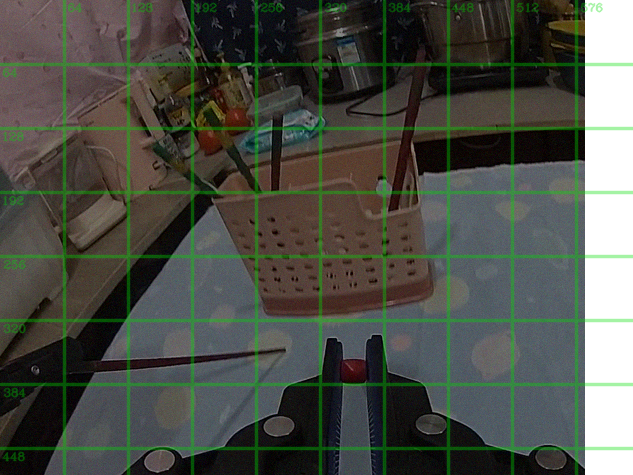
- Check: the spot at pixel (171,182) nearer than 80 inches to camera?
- yes
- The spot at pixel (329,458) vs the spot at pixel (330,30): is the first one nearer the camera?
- yes
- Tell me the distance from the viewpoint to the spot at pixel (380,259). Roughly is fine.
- around 14 inches
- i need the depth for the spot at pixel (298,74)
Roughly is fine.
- around 46 inches
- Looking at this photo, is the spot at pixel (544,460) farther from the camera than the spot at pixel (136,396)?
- no
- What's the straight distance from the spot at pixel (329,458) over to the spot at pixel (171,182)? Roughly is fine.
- around 32 inches
